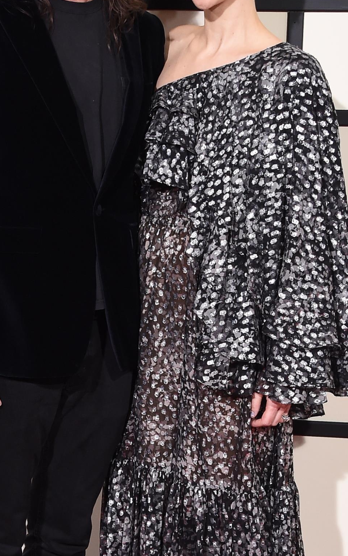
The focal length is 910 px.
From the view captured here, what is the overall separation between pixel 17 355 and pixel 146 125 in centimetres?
57

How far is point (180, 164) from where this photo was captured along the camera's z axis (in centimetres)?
188

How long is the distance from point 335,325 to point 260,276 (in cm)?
18

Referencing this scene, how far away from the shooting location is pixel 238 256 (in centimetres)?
182

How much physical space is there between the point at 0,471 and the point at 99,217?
561 mm

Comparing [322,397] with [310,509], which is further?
[310,509]

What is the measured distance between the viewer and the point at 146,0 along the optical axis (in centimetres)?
222

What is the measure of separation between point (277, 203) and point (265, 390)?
0.37 meters

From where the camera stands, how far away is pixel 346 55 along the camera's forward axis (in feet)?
7.28

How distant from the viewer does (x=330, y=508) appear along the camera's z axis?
234 centimetres

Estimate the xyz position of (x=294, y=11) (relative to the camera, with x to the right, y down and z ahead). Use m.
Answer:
(0.28, -0.63, 2.21)

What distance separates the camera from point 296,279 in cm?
179

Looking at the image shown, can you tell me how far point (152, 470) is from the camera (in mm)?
1956

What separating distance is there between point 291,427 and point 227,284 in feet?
1.41

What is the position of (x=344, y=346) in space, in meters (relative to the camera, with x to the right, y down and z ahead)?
(0.34, 0.14, 1.86)

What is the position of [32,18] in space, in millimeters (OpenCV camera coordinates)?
(-281, -515, 1818)

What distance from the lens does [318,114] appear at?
1.80 metres

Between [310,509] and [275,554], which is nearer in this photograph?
[275,554]

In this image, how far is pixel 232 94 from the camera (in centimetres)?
186

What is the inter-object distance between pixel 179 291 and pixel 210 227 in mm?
153
